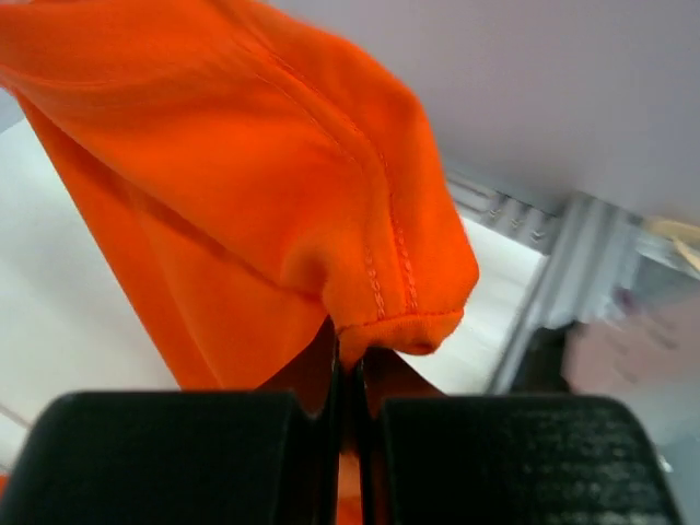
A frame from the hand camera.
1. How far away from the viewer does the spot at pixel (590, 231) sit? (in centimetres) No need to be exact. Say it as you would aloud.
Fifty-one centimetres
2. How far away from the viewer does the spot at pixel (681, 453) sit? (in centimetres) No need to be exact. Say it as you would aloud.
Thirty-eight centimetres
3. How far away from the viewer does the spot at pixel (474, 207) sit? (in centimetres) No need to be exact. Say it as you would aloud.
Fifty-five centimetres
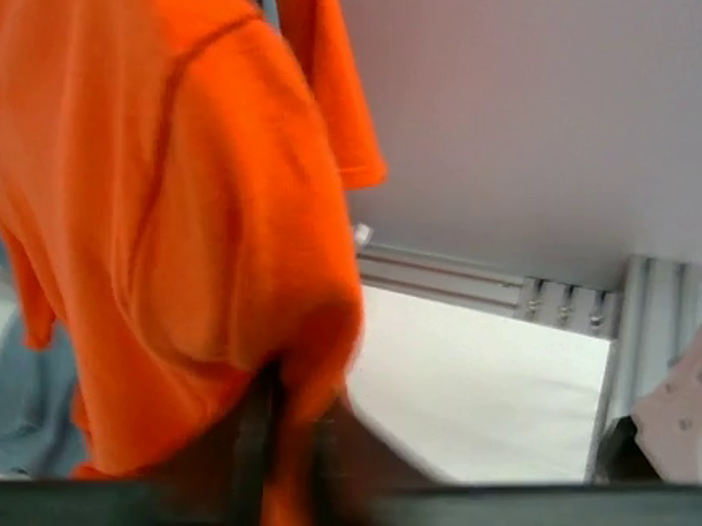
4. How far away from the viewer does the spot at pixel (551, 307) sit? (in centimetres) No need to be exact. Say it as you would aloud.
Sixty-four centimetres
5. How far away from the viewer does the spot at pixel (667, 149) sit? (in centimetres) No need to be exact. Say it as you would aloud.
Fifty-six centimetres
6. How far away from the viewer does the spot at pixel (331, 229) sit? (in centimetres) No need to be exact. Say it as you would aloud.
Twelve centimetres
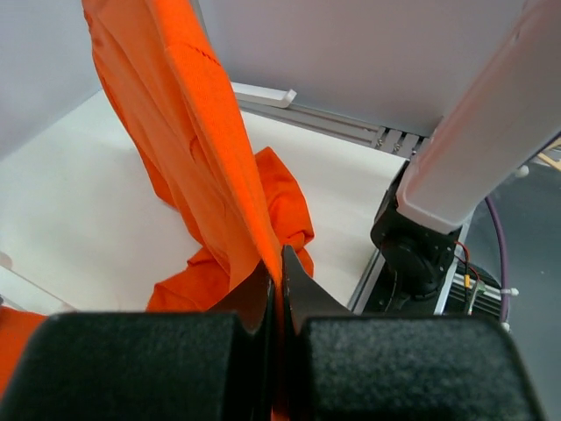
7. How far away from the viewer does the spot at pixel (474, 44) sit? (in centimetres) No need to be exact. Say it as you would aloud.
Forty-seven centimetres
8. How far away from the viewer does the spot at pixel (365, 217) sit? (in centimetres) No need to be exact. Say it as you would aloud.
Forty-seven centimetres
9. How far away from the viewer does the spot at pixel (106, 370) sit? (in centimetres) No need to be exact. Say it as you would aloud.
Three centimetres
